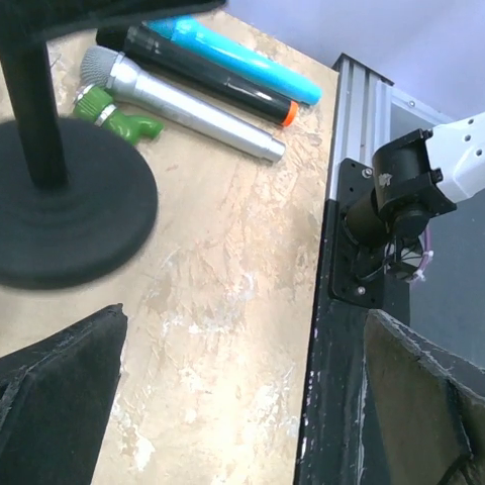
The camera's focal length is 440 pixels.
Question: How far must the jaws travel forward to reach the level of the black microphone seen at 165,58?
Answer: 39.9 centimetres.

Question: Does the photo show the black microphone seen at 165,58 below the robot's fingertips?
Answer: No.

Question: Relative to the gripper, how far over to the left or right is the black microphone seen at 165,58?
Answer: Left by 10.6 centimetres.

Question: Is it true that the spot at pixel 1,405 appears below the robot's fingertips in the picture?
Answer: Yes.

